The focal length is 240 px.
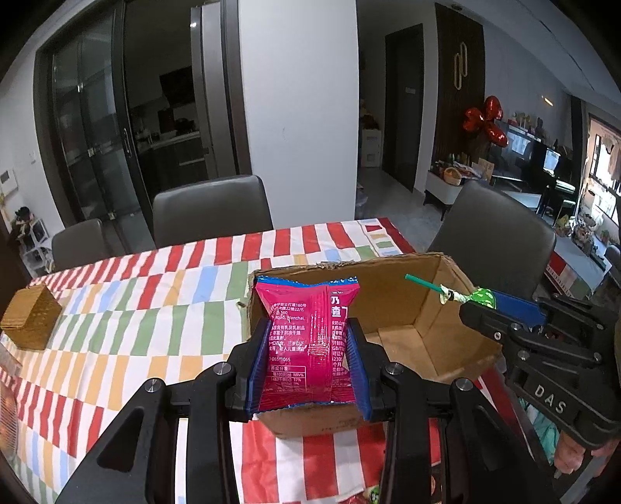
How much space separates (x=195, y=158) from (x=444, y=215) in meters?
3.15

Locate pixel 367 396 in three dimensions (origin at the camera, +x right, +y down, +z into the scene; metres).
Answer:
(0.019, 0.043, 0.068)

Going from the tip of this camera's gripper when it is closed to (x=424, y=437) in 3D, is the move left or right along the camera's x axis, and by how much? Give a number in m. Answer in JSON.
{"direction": "right", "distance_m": 0.031}

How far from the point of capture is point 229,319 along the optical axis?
1.258 feet

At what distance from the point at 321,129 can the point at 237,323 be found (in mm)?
1118

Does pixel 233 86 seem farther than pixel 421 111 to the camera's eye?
No

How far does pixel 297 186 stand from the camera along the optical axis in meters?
1.31

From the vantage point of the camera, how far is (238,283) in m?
0.45

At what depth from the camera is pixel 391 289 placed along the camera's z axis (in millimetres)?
285

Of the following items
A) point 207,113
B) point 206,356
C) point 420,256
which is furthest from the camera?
point 207,113

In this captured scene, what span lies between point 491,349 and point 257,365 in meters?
0.23

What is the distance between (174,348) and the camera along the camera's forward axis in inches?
13.13

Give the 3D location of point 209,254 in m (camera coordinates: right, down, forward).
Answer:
(-0.232, -0.021, 0.529)

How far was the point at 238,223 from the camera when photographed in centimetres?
67.0

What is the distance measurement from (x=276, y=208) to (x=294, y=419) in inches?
51.97

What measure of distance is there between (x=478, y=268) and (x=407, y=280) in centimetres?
51.8

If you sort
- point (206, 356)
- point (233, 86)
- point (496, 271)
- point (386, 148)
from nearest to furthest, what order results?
point (206, 356) < point (496, 271) < point (233, 86) < point (386, 148)

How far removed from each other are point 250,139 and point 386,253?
979mm

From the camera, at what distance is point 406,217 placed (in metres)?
2.14

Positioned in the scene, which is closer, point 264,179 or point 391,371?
point 391,371

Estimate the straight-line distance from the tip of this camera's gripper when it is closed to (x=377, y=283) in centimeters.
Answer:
16.6

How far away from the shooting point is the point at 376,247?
52.7 cm

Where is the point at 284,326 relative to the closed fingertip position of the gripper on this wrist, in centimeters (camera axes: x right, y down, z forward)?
(-1.1, -0.4, -1.8)

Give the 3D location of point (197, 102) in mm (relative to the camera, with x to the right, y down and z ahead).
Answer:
(-671, -984, 1097)

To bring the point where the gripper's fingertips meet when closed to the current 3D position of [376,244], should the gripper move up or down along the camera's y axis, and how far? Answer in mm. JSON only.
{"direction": "up", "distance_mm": 78}

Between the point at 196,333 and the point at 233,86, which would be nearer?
the point at 196,333

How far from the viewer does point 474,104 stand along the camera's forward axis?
1.57 m
